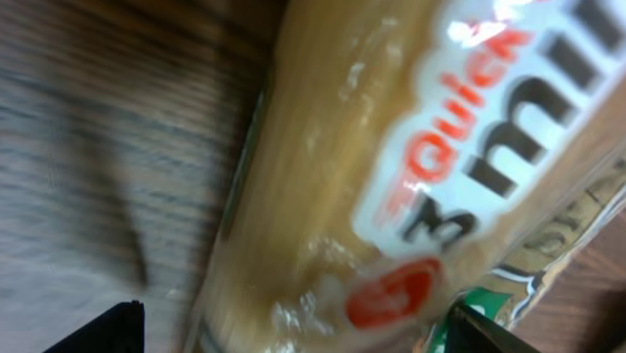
### Estimate the distance from the camera to pixel (x=195, y=86). Give it in inches. Use a full sentence.
Relative to the camera, pixel (x=195, y=86) sits at a depth of 3.1 inches.

### Tell me the distance from the viewpoint to pixel (x=118, y=24). Give it in inches. Use a full sentence.
From the viewpoint of this photo, pixel (x=118, y=24) is 2.7 inches away.

### Pixel (x=370, y=334) is how far from pixel (x=183, y=118) (inches)? Use a full sentence.
The vector from pixel (x=183, y=118) to pixel (x=370, y=334) has a length of 2.2 inches.

### I need to know: is pixel (x=370, y=334) over 7 inches from the camera? Yes or no?
no

### Give me the range from the camera to pixel (x=134, y=328). Give it in inches. Tell me briefly.
The camera sees pixel (x=134, y=328) at a depth of 3.5 inches.

### I want to know how far pixel (x=358, y=131) is from the camera. Give it in inches. Use a full sentence.
From the viewpoint of this photo, pixel (x=358, y=131) is 2.7 inches away.

### How far is pixel (x=134, y=328) away from pixel (x=195, y=86) (inches)? Use a full sentence.
The actual distance between pixel (x=134, y=328) and pixel (x=195, y=86) is close to 2.1 inches.

